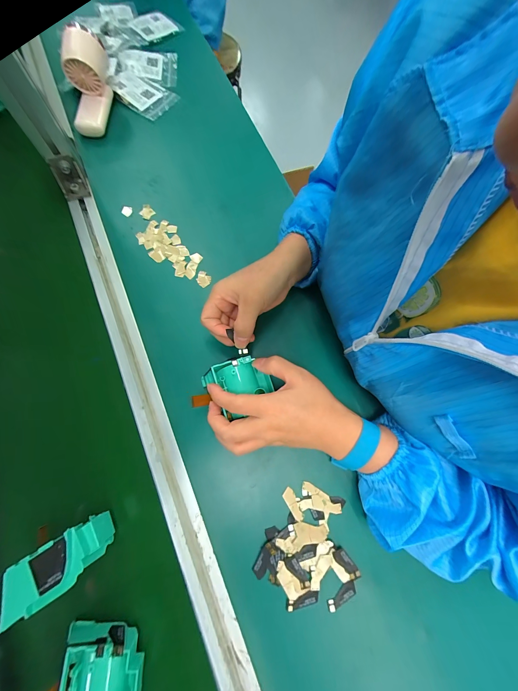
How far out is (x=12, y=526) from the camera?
32.7cm

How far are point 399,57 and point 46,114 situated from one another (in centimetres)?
40.0

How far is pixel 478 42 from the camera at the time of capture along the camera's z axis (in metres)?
0.154

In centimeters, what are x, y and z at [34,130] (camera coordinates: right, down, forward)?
(-28.4, -27.2, 34.0)

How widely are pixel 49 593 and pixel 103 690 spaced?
102mm

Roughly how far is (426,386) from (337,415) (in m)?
0.088

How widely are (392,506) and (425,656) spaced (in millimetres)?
180

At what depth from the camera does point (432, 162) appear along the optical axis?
193 mm

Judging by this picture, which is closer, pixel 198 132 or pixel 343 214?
pixel 343 214

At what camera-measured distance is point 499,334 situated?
0.170 meters

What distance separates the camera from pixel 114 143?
42.3 centimetres

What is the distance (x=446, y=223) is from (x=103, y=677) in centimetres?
45.9

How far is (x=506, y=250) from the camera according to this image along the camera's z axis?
0.167 m

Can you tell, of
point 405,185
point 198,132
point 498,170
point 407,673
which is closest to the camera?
point 498,170

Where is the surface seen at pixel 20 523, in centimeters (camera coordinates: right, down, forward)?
(-28.9, 21.5, 32.5)

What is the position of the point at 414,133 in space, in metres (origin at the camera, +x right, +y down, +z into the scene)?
(0.114, -0.155, 0.197)

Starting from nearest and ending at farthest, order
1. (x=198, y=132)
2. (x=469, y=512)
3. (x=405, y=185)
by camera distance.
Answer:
(x=405, y=185)
(x=469, y=512)
(x=198, y=132)

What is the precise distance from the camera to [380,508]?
0.282m

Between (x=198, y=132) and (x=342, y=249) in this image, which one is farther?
(x=198, y=132)

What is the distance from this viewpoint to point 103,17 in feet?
1.523

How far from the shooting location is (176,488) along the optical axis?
311mm

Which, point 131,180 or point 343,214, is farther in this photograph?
point 131,180

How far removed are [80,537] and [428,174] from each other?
414 millimetres
